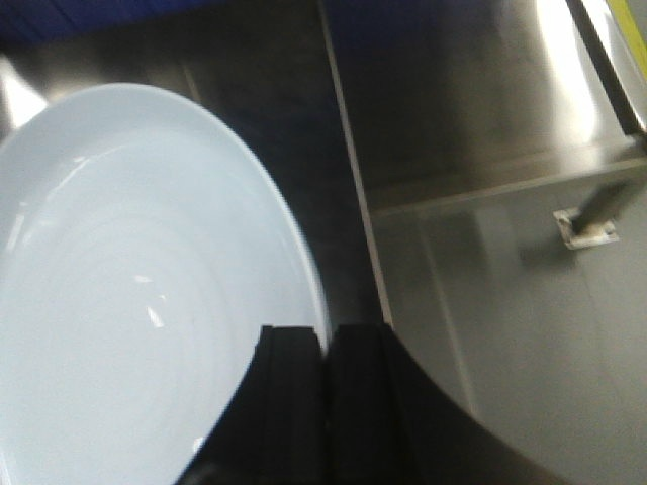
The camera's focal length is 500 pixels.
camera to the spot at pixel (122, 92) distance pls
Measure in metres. Measured from the camera, the spot at pixel (122, 92) is 0.17 meters away.
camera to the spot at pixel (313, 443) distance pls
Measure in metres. Measured from the camera, the spot at pixel (313, 443) is 0.08 meters away.
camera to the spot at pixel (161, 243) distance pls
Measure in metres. Measured from the camera, the spot at pixel (161, 243) is 0.18 meters away.
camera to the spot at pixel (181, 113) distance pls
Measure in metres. Measured from the camera, the spot at pixel (181, 113) is 0.17 meters away.
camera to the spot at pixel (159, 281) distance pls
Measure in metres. Measured from the camera, the spot at pixel (159, 281) is 0.17 meters away.
